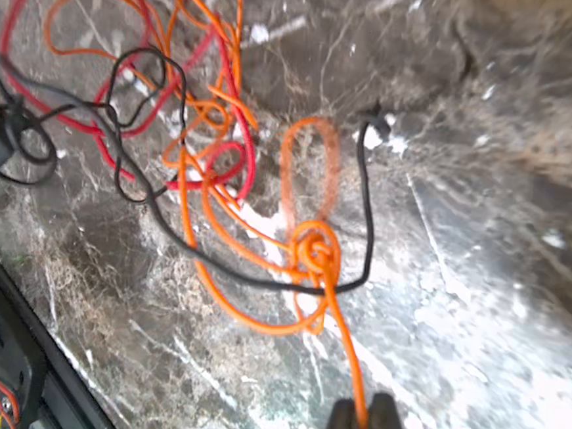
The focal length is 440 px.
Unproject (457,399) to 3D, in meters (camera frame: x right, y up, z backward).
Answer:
(0.057, -0.057, -0.144)

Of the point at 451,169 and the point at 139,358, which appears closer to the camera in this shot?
the point at 451,169

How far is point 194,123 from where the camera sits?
0.689ft

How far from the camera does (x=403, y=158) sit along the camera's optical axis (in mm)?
143

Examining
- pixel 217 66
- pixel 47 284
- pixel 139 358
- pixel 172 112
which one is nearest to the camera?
pixel 217 66

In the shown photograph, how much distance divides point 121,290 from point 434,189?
0.19 m

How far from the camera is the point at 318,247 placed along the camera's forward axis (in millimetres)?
171

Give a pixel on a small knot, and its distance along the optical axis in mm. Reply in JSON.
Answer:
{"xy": [315, 248], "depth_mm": 173}

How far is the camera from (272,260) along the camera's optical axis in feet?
0.62

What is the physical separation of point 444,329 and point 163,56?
0.560 feet

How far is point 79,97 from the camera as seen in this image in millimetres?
270

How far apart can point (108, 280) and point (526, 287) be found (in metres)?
0.23

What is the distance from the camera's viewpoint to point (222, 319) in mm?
216

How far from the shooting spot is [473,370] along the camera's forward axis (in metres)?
0.14

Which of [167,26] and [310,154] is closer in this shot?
[310,154]

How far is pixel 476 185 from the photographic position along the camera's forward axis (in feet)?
0.42

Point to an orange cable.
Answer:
(343, 324)

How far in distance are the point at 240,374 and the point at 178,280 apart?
54 millimetres

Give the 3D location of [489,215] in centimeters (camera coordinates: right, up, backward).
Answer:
(6.3, 0.0, -12.7)
